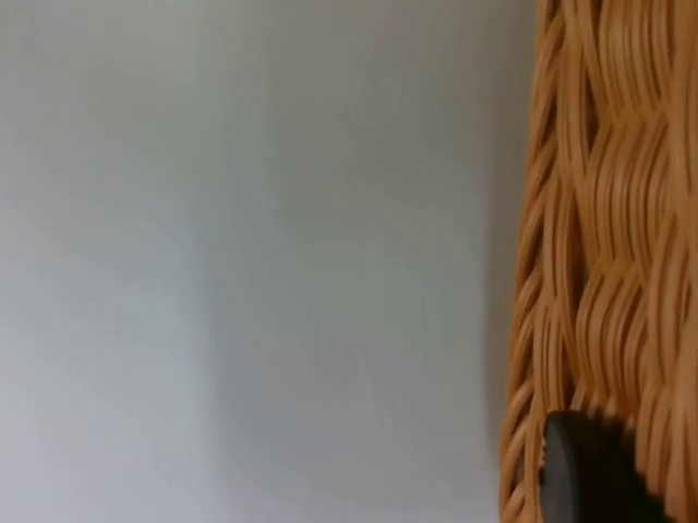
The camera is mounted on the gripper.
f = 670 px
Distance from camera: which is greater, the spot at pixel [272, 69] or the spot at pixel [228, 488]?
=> spot at pixel [228, 488]
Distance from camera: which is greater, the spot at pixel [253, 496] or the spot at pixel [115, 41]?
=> spot at pixel [253, 496]
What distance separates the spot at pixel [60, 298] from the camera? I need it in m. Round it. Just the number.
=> 0.19
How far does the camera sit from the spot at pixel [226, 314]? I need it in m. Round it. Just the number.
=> 0.20
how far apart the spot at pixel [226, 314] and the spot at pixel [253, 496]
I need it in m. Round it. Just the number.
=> 0.06
